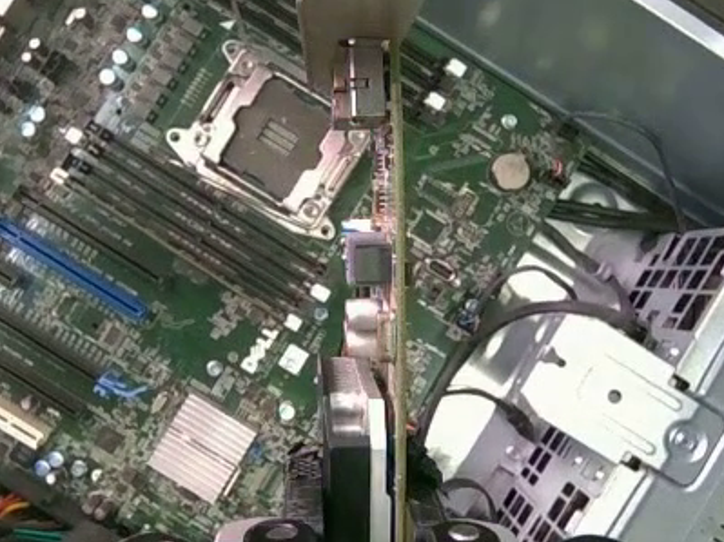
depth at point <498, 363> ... 39.8 cm.
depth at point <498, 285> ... 38.5 cm.
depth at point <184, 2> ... 37.3 cm.
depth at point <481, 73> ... 38.5 cm.
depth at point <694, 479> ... 31.0 cm.
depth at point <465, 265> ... 38.5 cm.
